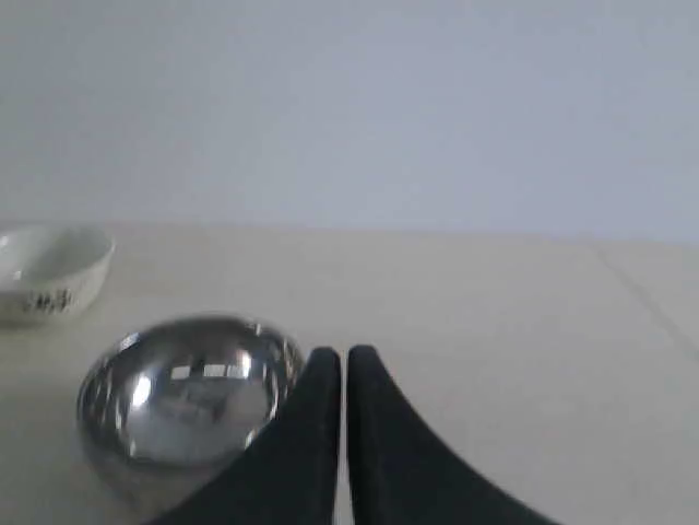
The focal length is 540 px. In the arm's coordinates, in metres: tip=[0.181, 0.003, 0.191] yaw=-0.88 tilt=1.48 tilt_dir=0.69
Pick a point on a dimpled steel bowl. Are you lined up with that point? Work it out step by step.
Dimpled steel bowl: pixel (189, 396)
Spot straight below the gripper: below the picture
Error right in the picture ≈ -0.095 m
Error up in the picture ≈ 0.189 m
Picture right, in the arm's axes = (cos(yaw), sin(yaw)) = (cos(-0.88), sin(-0.88)) = (0.637, -0.771)
Picture up, in the arm's axes = (-sin(yaw), cos(yaw)) = (0.771, 0.637)
Move = error right * picture right + error up * picture up = -0.095 * (0.637, -0.771) + 0.189 * (0.771, 0.637) = (0.085, 0.194) m
New position = tip + move = (0.181, 0.003) + (0.085, 0.194) = (0.266, 0.197) m
Length of the move = sqrt(0.085^2 + 0.194^2) = 0.212 m
Lined up (within 0.02 m)? 0.212 >= 0.02, so no
